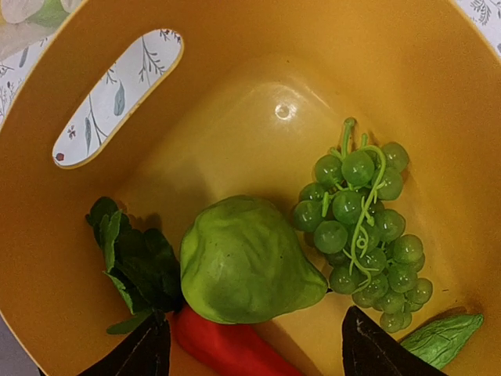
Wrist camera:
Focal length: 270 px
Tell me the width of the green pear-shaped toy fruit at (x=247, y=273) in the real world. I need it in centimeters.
6.2

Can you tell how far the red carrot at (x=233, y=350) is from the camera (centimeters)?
15.0

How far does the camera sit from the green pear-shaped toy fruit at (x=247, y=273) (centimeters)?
10.9

